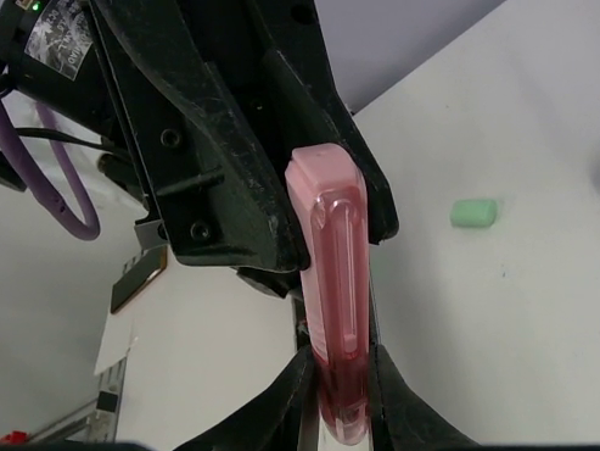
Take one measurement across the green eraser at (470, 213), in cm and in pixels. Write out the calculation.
Real size ≈ 4.3 cm
Edge pixels: (450, 213), (497, 213)
Size in pixels = 497 − 450 = 47 px
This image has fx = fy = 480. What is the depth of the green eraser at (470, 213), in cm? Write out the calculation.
Distance = focal length × real size ÷ size in pixels = 480 × 4.3 ÷ 47 = 43.9 cm
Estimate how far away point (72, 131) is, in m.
0.311
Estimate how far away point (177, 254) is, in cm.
15.6
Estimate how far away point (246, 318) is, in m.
0.629
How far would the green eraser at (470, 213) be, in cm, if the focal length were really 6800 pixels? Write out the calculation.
Distance = focal length × real size ÷ size in pixels = 6800 × 4.3 ÷ 47 = 622.1 cm
